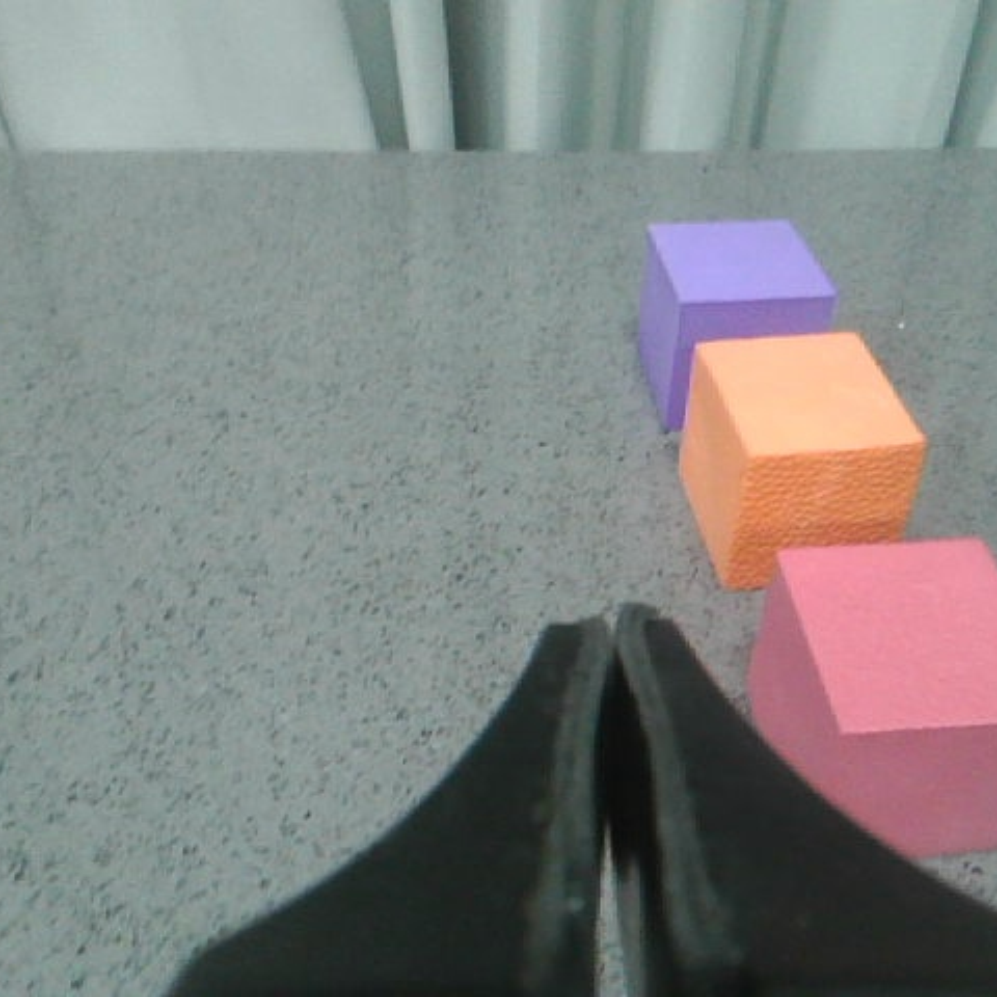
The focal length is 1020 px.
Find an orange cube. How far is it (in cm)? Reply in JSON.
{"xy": [802, 447], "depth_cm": 30.9}
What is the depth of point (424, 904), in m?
0.06
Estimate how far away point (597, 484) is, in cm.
38.2
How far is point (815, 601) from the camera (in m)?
0.26
